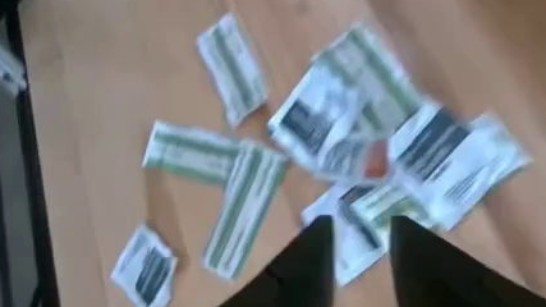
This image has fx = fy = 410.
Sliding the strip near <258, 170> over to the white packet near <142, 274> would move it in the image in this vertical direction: down.
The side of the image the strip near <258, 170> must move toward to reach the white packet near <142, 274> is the left.
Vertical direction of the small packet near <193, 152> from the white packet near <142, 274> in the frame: up
